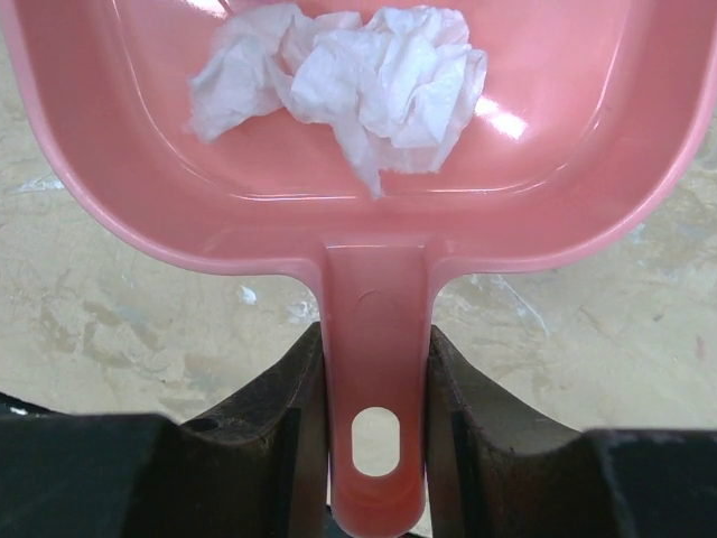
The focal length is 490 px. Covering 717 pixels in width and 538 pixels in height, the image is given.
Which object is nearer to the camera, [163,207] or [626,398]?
[163,207]

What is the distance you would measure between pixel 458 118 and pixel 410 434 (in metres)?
0.080

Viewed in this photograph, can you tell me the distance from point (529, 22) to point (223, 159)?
8.4 cm

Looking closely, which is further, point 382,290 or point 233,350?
point 233,350

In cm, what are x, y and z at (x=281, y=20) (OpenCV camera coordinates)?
(-1.8, -5.8, 11.4)

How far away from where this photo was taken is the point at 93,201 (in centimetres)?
10.3

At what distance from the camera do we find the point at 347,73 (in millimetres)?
117

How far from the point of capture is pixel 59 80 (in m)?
0.103

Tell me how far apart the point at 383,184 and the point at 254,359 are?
6.18 inches

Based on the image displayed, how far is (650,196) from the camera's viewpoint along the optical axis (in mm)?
99

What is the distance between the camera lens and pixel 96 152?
4.31 inches

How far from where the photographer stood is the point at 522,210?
12.4 cm

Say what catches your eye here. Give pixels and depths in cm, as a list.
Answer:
- white wad [345, 73]: 11.7 cm
- dustpan [380, 225]: 12.2 cm

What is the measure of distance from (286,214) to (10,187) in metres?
0.168

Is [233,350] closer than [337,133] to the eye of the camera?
No

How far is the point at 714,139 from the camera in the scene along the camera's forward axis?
0.224 meters

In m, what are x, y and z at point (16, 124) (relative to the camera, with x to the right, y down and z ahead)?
(-0.146, -0.062, 0.214)

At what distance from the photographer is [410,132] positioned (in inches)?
4.76
